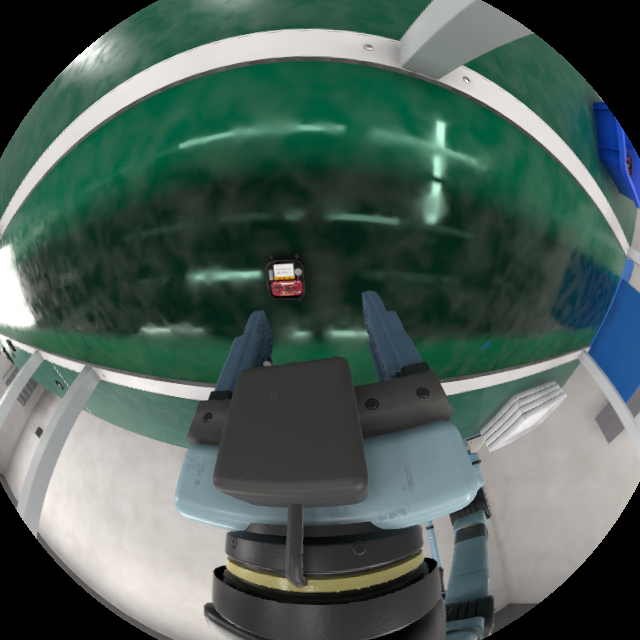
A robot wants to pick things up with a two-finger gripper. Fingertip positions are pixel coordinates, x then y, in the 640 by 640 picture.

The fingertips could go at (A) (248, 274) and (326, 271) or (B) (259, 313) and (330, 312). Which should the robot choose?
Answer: A

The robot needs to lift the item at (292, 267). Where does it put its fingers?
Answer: [[257, 277], [316, 276]]

